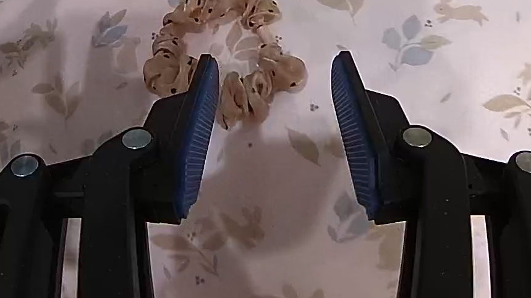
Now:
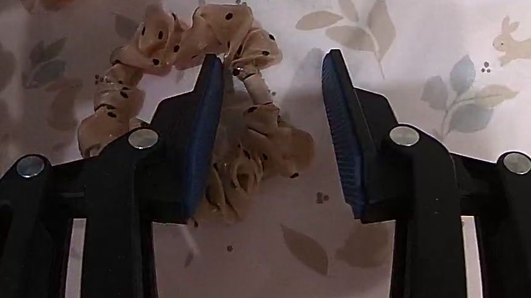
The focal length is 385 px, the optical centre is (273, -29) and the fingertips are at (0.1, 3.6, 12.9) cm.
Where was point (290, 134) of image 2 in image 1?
[290, 59]
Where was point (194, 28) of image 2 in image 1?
out of view
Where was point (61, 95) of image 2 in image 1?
[124, 49]
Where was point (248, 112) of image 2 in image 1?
[261, 48]
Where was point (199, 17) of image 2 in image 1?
out of view
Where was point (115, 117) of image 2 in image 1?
[169, 58]
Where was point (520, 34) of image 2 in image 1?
[455, 3]
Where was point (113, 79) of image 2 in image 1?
[166, 33]
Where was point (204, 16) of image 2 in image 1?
out of view
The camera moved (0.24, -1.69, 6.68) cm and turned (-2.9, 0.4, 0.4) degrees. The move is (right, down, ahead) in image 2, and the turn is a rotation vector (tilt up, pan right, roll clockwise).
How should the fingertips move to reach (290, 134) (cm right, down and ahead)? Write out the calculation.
In image 1: (290, 59)
Lens distortion: too large to triangulate
Depth ≈ 11.1 cm
Right of the camera ≈ 0.5 cm
Down from the camera ≈ 5.0 cm
Offset = (right, down, depth) - fingertips = (0.5, 5.0, 11.1) - (0.1, 3.6, 12.9) = (0.4, 1.4, -1.8) cm
Would closing now pinch that exact spot? yes
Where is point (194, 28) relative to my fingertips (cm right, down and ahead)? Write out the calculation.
In image 1: out of view, so can't triangulate
Depth ≈ 13.0 cm
Right of the camera = (x - centre x) * depth / focal length = (194 - 273) * 13.0 / 385 = -2.7 cm
Down from the camera = (y - centre y) * depth / focal length = (28 - (-29)) * 13.0 / 385 = 1.9 cm
Offset = (right, down, depth) - fingertips = (-2.7, 1.9, 13.0) - (0.1, 3.6, 12.9) = (-2.8, -1.7, 0.1) cm
Would closing now pinch that exact spot? maybe
